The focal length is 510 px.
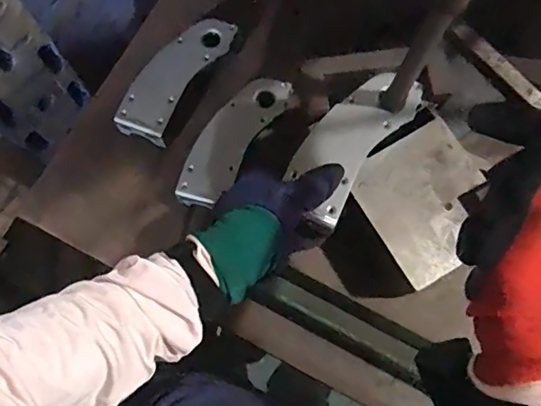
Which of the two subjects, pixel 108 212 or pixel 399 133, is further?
pixel 108 212

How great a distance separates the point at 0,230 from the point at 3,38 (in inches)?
25.98

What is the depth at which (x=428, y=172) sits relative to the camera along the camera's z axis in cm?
48.7

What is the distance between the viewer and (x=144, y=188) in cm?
61.8

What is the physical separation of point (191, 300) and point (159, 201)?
0.247m

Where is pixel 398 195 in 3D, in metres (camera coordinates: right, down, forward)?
(0.120, -0.007, 0.481)

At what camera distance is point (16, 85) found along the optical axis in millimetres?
731

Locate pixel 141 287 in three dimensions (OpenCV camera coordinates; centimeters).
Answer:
(-9.6, 6.3, 38.3)

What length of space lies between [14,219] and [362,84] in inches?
40.16

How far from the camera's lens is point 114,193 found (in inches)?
24.31

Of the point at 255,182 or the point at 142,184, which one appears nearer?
the point at 255,182

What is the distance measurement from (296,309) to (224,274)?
0.166 m

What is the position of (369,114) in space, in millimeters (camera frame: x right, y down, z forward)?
(95, -85, 490)

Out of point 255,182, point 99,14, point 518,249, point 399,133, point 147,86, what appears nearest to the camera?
point 518,249

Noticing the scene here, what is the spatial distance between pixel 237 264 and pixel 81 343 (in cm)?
13.0

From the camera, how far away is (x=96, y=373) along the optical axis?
362mm

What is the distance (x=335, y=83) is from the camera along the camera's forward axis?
0.492 m

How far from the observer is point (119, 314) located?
368mm

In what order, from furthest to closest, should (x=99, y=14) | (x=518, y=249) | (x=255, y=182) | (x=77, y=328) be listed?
1. (x=99, y=14)
2. (x=255, y=182)
3. (x=77, y=328)
4. (x=518, y=249)

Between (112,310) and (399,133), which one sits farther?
(399,133)

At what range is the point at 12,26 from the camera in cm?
66.3

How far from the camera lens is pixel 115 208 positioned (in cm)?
61.4

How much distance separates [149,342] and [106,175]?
0.301 m
